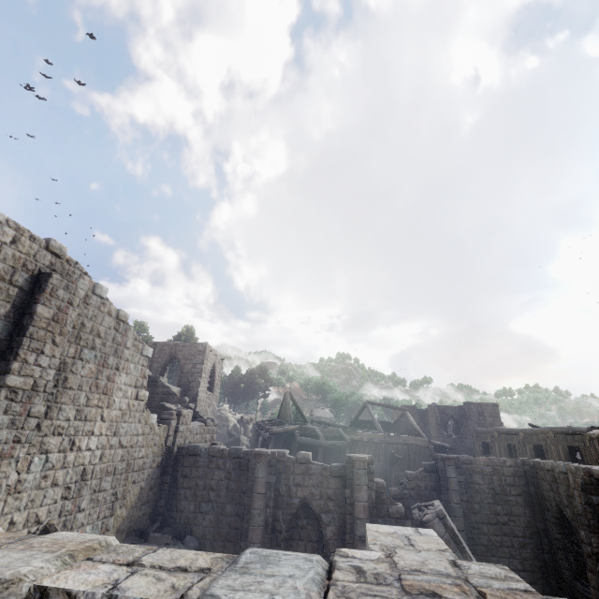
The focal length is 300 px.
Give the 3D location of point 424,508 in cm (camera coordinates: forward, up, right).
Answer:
(1362, -952, 568)

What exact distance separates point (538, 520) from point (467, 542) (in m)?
3.98

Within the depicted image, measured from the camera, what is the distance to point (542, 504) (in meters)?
16.0

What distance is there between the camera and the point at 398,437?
29078mm

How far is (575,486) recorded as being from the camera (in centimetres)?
1305

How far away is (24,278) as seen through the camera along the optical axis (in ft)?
28.2

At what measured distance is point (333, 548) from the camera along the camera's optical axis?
42.6ft

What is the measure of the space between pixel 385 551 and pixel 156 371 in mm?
30103

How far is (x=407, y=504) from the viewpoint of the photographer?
56.8 feet

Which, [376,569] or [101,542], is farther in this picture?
[101,542]

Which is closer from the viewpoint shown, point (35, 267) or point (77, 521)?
point (35, 267)

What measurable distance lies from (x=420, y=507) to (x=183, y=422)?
1249cm

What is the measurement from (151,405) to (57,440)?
12967mm

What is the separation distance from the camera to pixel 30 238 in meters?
8.76

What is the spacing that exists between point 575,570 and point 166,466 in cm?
2033

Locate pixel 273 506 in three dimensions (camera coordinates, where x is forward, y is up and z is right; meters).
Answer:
(13.95, -9.65, -1.20)

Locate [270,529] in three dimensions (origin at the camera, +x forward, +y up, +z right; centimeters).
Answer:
(1343, -1030, -128)

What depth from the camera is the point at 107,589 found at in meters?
1.74

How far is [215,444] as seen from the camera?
2006 cm

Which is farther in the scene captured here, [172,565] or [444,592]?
[172,565]

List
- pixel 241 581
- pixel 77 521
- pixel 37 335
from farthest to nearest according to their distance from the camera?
1. pixel 77 521
2. pixel 37 335
3. pixel 241 581

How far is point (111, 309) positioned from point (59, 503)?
256 inches

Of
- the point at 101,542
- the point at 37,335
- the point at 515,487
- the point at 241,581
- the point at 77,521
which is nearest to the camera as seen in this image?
the point at 241,581
